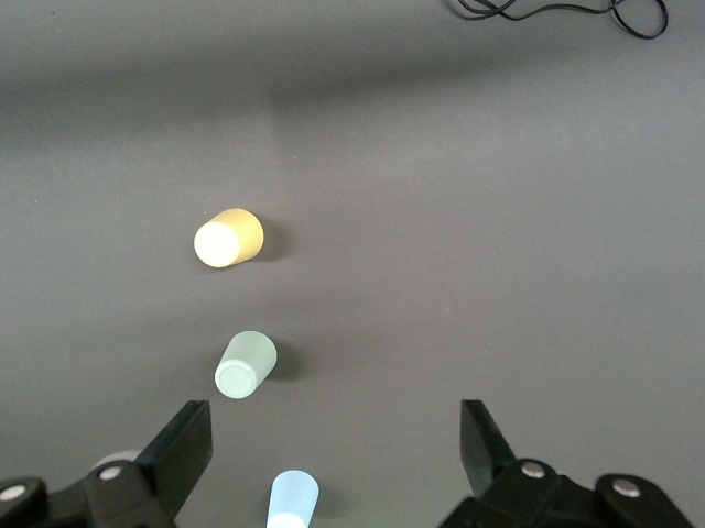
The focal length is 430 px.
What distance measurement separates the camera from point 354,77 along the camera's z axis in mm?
558

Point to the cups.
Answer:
(245,365)

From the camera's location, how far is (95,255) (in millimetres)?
612

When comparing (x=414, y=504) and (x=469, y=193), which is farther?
(x=414, y=504)

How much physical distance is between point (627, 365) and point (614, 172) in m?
0.292

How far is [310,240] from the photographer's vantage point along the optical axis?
60.4 cm

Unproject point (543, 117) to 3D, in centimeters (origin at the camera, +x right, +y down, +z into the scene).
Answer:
(25.1, -19.9, 56.5)

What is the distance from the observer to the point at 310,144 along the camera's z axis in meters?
0.576

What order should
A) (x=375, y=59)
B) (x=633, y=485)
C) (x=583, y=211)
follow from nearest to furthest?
(x=633, y=485) → (x=375, y=59) → (x=583, y=211)

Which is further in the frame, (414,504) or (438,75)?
(414,504)

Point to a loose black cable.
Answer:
[562, 7]

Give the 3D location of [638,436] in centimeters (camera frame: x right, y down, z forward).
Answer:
(44.5, 26.9, 66.4)

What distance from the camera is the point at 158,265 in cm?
61.4

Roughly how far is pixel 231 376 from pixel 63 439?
0.356m

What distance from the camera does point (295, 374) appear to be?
648 mm

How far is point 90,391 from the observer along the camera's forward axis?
2.157ft

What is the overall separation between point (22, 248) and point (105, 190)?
155 millimetres

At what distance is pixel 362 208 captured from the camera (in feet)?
1.947

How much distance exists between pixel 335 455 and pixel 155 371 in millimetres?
310
